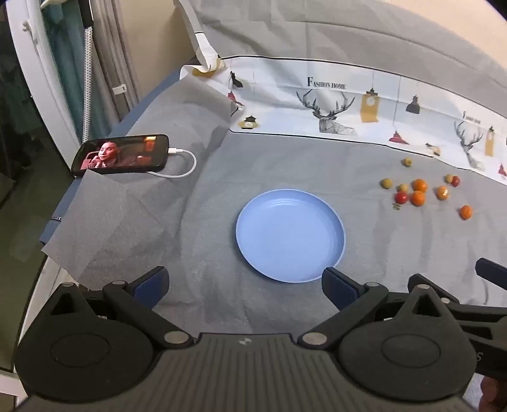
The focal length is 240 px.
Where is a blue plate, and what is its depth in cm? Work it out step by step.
Position in the image: (289, 234)
Opposite edges: (236, 236), (345, 236)
Apparent size = 345 − 236 = 109 px
Actual size ≈ 19.9 cm
Depth = focal length × actual size / apparent size = 240 × 19.9 / 109 = 43.8 cm
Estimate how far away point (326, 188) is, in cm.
50.4
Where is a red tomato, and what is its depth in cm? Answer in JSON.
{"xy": [400, 198], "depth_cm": 46.8}
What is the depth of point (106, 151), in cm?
31.9
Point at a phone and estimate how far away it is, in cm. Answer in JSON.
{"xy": [129, 153], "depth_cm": 32.3}
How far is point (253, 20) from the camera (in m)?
0.513
